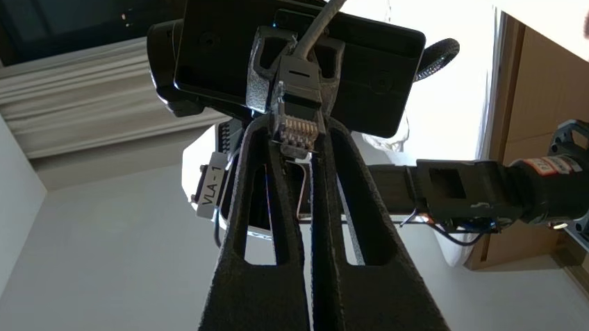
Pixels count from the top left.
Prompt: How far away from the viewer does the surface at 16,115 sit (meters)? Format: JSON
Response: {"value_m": 2.69}

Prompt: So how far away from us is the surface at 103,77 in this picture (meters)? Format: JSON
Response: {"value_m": 2.67}

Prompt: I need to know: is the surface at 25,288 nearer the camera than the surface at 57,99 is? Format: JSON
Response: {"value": true}

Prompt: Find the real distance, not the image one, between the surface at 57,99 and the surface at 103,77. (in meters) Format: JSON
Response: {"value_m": 0.34}

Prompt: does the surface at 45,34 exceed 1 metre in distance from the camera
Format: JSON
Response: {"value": true}

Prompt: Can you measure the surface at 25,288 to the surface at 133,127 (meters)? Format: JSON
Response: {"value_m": 1.14}

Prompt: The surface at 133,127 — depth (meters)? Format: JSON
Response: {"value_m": 2.88}

